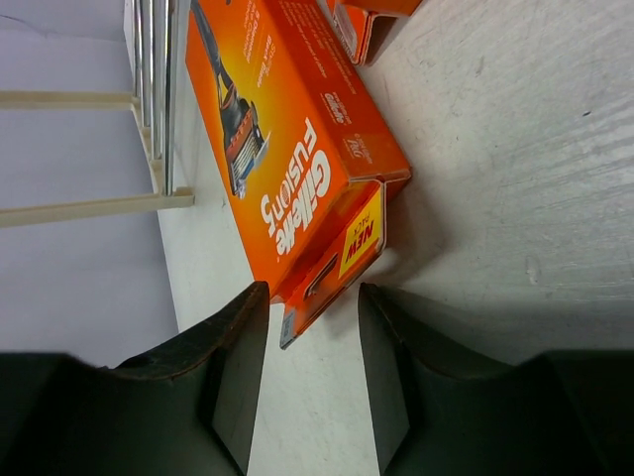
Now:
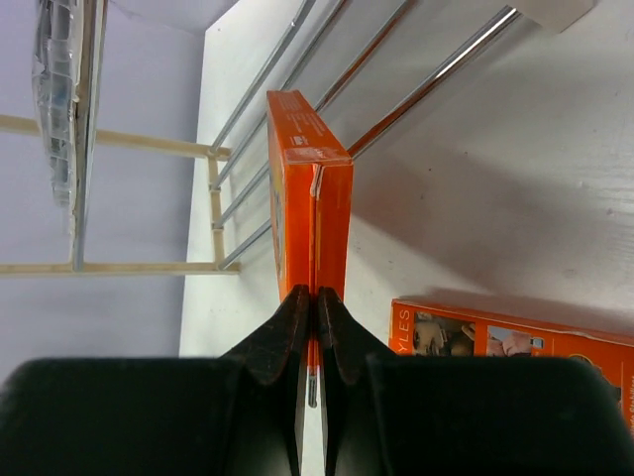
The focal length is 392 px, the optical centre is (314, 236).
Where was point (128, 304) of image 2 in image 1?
[115, 340]
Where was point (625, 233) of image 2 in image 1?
out of view
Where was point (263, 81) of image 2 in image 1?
out of view
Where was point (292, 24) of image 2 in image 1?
out of view
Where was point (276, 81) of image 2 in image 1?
out of view
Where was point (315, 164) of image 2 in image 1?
out of view
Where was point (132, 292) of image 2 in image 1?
[117, 324]
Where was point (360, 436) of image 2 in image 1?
on the gripper
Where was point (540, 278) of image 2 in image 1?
out of view
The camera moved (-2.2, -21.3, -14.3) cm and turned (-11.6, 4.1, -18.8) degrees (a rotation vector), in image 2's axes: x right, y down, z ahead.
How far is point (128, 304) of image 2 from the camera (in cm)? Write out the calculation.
Match in image 1: (115, 340)
Lens distortion: small
Without the rotation = (115, 340) rotated by (11.6, -4.1, 18.8) degrees = (71, 187)
Disparity in y = 187 - 304 = -117 px
Pixels from centre = 187 - 236 = -49 px
Depth = (focal length · move down - pixels from centre · move ahead) / disparity = (392 · (-21.3) - (-49) · (-14.3)) / (-117) = (-8349.6 - 700.7) / (-117) = -9050.3 / (-117) = 77.4 cm
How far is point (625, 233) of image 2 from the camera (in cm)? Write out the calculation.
Match in image 1: out of view, so can't triangulate
Depth by eye ≈ 15.6 cm
